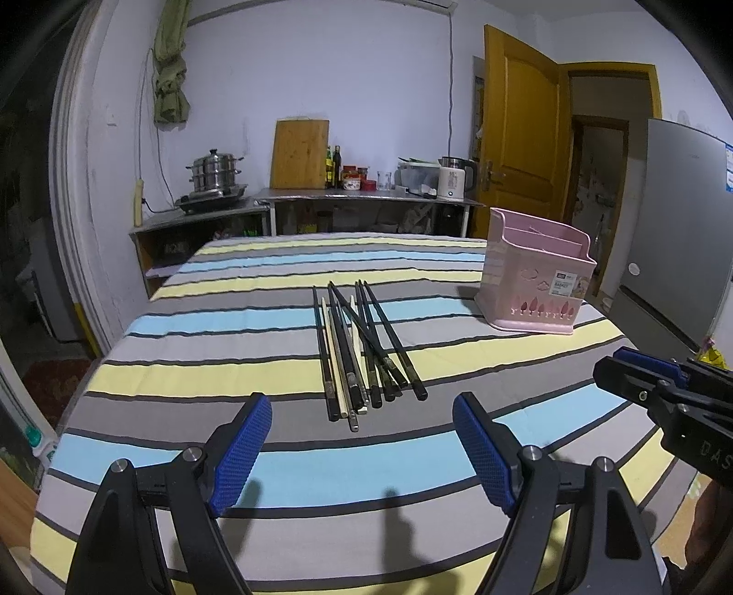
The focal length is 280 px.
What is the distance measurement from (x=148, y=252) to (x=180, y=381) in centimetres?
135.5

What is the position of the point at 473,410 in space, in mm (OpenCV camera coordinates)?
(41, 34, 96)

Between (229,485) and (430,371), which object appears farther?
(430,371)

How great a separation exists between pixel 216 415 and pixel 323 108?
1737mm

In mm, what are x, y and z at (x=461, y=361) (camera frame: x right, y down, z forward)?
(100, 43, 273)

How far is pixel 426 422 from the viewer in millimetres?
210

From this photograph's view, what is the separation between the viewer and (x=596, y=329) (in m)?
0.334

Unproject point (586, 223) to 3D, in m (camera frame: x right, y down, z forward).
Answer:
(2.990, -1.300, 2.725)

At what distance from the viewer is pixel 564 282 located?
0.291 meters

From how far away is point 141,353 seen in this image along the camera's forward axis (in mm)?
248

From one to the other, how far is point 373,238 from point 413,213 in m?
1.107

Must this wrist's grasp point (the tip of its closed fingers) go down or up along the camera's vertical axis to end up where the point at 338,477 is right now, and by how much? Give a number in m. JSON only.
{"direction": "down", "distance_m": 0.071}

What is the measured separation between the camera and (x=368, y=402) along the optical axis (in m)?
0.225

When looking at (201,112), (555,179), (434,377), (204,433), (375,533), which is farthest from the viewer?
(555,179)

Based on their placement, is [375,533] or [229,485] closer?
[229,485]

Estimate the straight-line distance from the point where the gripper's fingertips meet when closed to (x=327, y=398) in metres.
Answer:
0.104

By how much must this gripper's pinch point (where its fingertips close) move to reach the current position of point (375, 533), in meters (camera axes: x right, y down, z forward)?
(0.008, 0.093, 0.003)

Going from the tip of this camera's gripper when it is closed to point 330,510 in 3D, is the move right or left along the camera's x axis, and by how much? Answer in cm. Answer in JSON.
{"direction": "left", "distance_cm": 2.0}

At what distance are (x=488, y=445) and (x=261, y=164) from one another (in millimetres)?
1764

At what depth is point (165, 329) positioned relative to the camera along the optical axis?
0.291m

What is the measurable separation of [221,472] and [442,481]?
0.153m

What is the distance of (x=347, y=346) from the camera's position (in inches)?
11.31

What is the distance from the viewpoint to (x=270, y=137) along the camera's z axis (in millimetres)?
1334

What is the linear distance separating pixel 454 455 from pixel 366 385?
9.7cm

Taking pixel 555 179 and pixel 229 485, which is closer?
pixel 229 485

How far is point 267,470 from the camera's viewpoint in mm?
166

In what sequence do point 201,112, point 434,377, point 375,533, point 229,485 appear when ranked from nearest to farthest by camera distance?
point 229,485 → point 375,533 → point 434,377 → point 201,112
